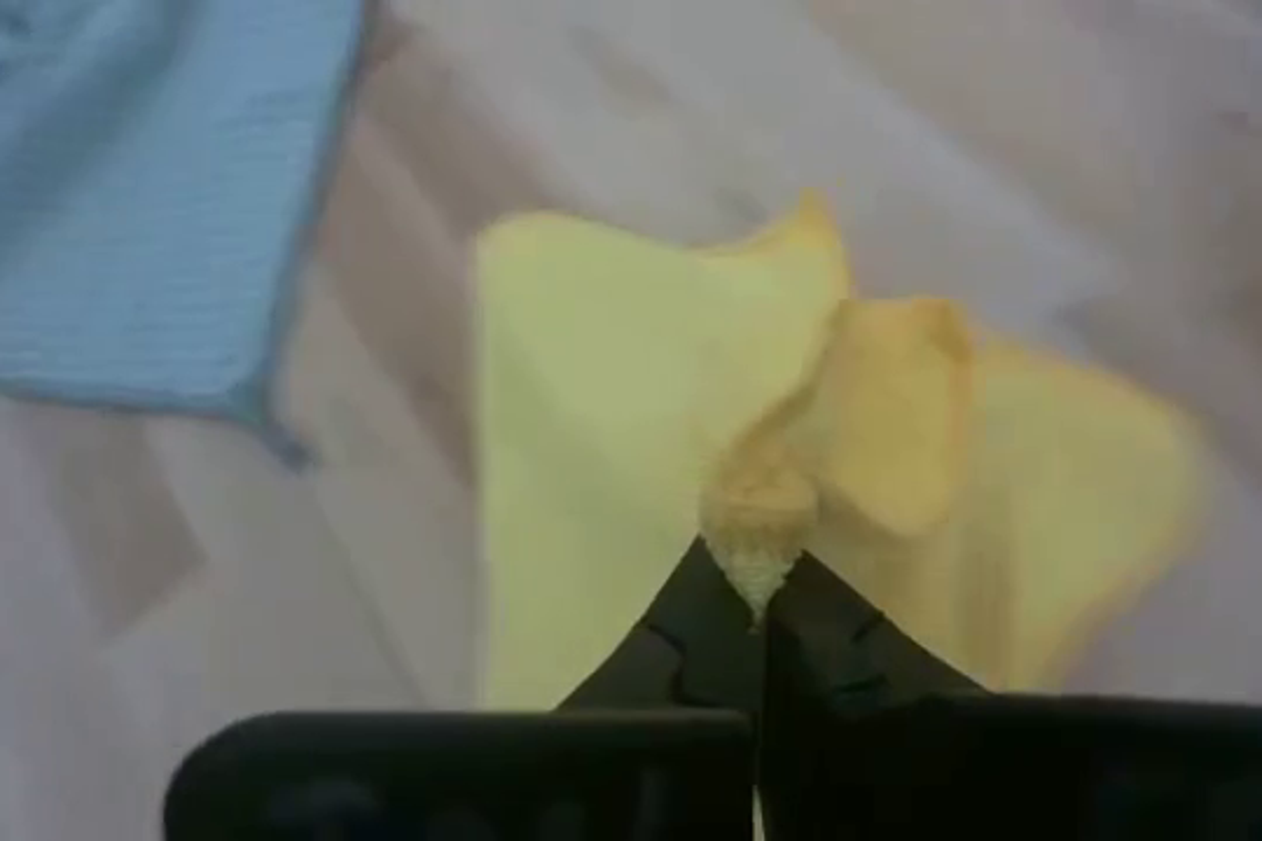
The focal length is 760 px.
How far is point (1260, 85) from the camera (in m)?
0.19
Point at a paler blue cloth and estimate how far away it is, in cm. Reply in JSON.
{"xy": [122, 120], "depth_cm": 31.3}
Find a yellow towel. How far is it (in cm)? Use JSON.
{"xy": [886, 393], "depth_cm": 17.0}
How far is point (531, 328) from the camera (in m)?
0.20
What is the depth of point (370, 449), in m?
0.24
